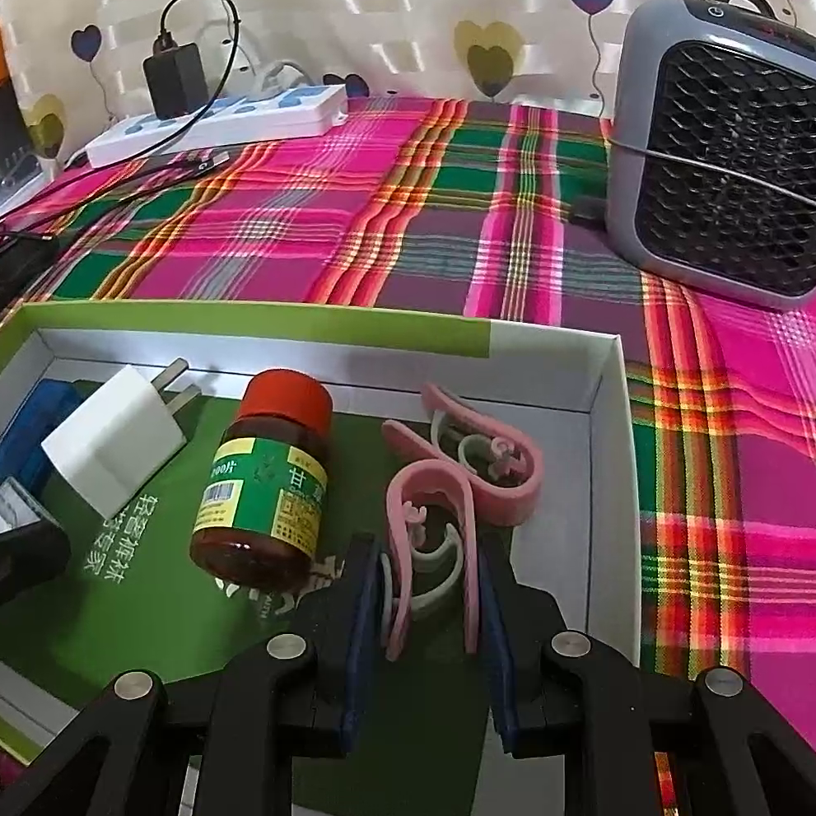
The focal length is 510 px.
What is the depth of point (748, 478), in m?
0.143
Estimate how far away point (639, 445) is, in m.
0.155
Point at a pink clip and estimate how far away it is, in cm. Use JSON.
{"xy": [426, 480], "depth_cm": 12.8}
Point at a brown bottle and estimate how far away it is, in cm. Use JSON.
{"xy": [262, 502], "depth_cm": 11.1}
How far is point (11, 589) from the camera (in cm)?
9.9
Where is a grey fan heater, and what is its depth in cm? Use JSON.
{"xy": [720, 86], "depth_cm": 13.3}
